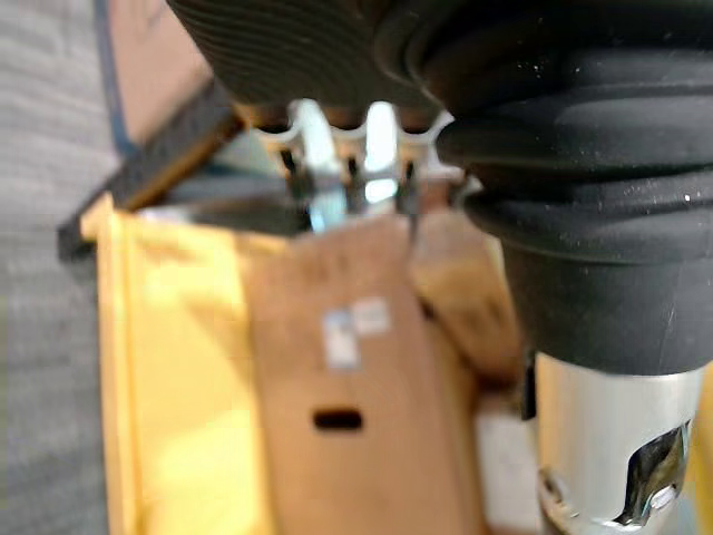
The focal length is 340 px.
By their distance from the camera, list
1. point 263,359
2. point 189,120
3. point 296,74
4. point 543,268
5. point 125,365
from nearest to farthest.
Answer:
1. point 543,268
2. point 296,74
3. point 189,120
4. point 125,365
5. point 263,359

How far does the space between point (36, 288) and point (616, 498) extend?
0.618 m

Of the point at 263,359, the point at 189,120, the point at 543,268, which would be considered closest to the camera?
the point at 543,268

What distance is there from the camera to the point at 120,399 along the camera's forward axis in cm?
33.8

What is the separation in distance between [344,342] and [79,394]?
0.393 m

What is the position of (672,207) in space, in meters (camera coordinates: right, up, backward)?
(0.045, 0.010, -0.049)

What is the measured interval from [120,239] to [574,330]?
1.426ft

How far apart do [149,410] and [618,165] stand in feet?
1.437

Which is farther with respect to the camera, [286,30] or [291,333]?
[291,333]

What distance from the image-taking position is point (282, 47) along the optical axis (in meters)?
0.075

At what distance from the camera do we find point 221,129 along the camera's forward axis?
0.269 meters

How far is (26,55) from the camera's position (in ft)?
1.572

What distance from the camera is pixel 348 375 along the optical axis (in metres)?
0.359

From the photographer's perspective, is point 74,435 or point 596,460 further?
point 74,435

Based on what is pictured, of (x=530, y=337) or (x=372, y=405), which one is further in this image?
(x=372, y=405)

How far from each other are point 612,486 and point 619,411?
19 millimetres

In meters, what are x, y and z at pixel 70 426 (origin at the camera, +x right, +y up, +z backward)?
(-0.395, -0.198, -0.442)

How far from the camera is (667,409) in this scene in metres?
0.059

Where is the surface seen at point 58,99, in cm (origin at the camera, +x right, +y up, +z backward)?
(-47.1, 27.2, -50.4)

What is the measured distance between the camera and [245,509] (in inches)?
16.15

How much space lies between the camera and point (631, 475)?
0.218ft

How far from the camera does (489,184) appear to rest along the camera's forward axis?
0.063 metres

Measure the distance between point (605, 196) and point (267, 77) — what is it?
88 millimetres
